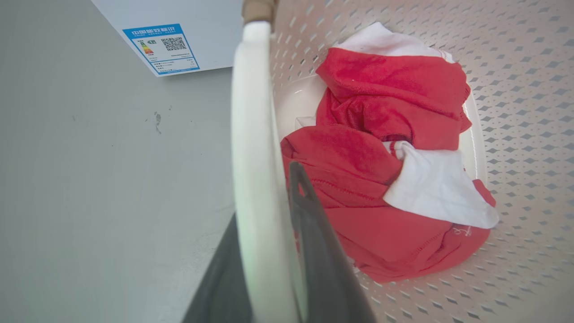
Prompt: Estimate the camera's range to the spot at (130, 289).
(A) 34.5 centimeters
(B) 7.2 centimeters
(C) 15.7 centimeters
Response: A

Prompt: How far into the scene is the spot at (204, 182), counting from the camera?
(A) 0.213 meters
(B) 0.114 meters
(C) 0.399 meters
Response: C

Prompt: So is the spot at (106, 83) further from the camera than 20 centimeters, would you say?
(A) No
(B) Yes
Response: B

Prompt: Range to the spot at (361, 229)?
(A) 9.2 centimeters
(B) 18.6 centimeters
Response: B

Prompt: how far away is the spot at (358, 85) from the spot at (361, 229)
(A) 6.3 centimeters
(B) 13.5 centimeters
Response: B

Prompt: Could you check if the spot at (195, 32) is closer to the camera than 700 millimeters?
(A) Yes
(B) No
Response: A

